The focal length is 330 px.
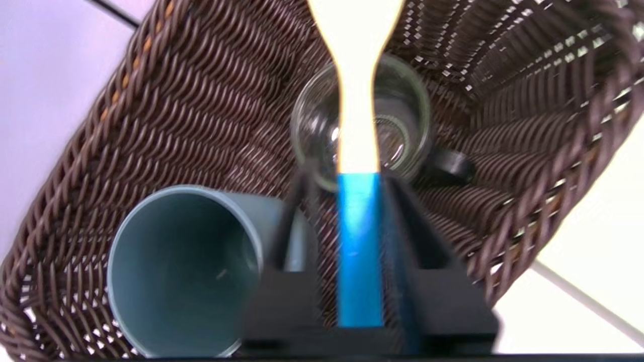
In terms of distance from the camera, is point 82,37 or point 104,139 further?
point 104,139

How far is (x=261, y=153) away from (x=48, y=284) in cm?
15.4

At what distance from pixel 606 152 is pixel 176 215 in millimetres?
183

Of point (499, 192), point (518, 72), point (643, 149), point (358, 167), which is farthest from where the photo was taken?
point (643, 149)

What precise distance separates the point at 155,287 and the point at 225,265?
64 millimetres

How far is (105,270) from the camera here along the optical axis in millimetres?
219

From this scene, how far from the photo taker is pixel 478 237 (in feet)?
0.439

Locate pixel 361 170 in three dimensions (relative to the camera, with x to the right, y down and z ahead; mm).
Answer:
(14, -5, 117)

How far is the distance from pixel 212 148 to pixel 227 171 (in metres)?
0.027

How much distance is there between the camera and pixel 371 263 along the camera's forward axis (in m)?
0.114

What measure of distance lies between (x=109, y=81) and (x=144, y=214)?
0.246 ft

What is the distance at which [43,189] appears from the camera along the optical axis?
171mm

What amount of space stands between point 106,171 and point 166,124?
42 millimetres

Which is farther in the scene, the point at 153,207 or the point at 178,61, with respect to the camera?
the point at 178,61

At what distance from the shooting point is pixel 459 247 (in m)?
0.137

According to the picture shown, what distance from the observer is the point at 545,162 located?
0.393 ft

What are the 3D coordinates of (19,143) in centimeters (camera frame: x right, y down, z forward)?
(-14.5, -1.9, 15.4)

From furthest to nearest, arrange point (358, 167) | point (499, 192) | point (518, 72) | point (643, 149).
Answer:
point (643, 149), point (518, 72), point (499, 192), point (358, 167)

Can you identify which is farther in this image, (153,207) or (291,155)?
(291,155)

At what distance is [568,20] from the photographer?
12.7 centimetres

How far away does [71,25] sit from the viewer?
0.463ft

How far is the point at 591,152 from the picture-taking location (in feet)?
0.368

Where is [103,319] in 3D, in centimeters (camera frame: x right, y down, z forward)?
(-13.9, 8.7, 20.6)
